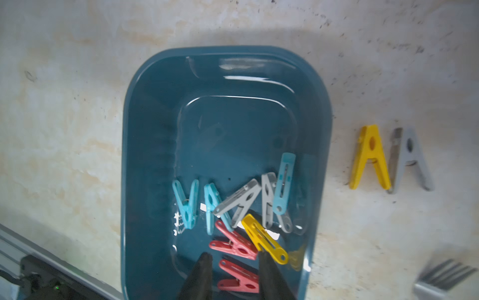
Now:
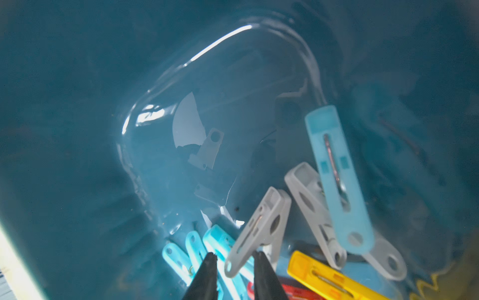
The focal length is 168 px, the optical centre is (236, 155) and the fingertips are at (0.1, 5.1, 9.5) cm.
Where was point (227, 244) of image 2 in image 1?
[216, 196]
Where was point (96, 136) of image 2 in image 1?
[176, 101]
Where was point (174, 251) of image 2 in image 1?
[178, 186]
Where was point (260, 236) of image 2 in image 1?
[240, 199]
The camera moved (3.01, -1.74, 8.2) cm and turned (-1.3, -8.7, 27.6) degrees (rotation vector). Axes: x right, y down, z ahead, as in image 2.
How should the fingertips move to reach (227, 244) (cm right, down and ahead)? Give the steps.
Same point in image 1: (216, 196)
Lens distortion: small
With the camera's turn undone = (216, 196) rotated by (1.3, 8.7, -27.6) degrees = (261, 191)
Shift in y = 191 − 244 = -53 px
Pixels from centre = 191 − 155 = 36 px
Depth = (focal length × move down − pixels from centre × move ahead) / shift = (168 × (-1.74) − 36 × 8.2) / (-53) = (-292.32 − 295.2) / (-53) = -587.52 / (-53) = 11.1 cm
Right of the camera ≈ -0.6 cm
Down from the camera ≈ 5.5 cm
Offset = (right, down, depth) − fingertips = (-0.6, 5.5, 11.1) − (0.1, 5.1, 9.5) = (-0.7, 0.4, 1.6) cm
Is that point where the fingertips would close? maybe
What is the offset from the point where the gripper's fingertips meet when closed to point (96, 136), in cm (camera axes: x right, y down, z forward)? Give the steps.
Same point in image 1: (176, 101)
Lens distortion: small
With the camera's turn undone = (176, 101) rotated by (1.3, 8.7, -27.6) degrees = (184, 126)
Shift in x = 184 − 96 = 88 px
Pixels from centre = 184 − 236 = -52 px
Depth = (focal length × move right − pixels from centre × move ahead) / shift = (168 × 3.01 − (-52) × 8.2) / 88 = (505.68 − (-426.4)) / 88 = 932.08 / 88 = 10.6 cm
Right of the camera = (x − centre x) × depth / focal length = (96 − 236) × 10.6 / 168 = -8.8 cm
Down from the camera = (y − centre y) × depth / focal length = (136 − 155) × 10.6 / 168 = -1.2 cm
Offset = (right, down, depth) − fingertips = (-8.8, -1.2, 10.6) − (0.1, 5.1, 9.5) = (-8.9, -6.3, 1.1) cm
Is that point where the fingertips would close? no
